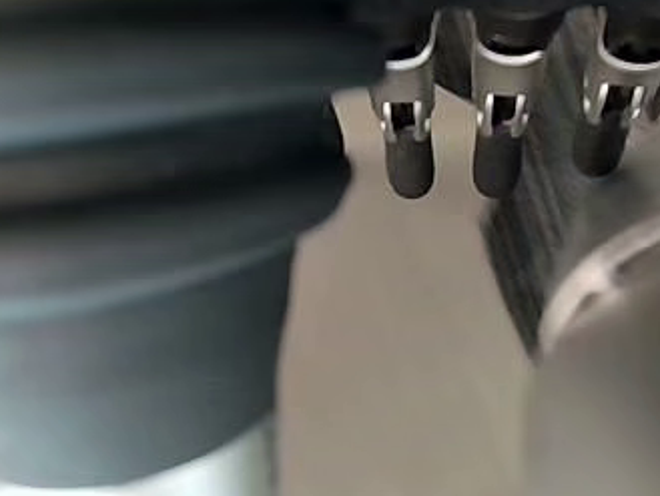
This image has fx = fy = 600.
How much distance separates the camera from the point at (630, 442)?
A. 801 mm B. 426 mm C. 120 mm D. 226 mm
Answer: C. 120 mm
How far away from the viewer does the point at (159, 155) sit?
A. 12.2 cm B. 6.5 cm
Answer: B. 6.5 cm
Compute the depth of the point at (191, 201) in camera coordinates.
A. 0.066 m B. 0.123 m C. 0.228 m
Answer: A. 0.066 m
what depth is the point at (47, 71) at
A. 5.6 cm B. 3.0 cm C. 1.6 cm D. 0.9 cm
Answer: A. 5.6 cm
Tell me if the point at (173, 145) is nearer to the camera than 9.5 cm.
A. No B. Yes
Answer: B. Yes
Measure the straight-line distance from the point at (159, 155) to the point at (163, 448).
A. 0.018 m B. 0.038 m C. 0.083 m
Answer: B. 0.038 m
